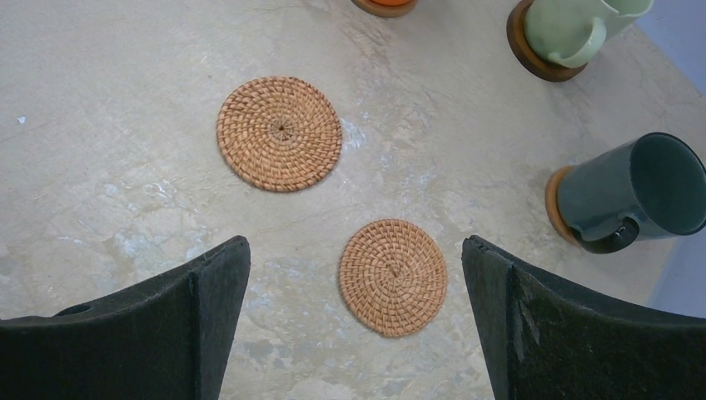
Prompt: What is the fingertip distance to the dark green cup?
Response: 10.3 inches

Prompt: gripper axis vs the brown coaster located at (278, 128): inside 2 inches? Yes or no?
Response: No

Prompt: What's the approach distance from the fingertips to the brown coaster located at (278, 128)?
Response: 6.6 inches

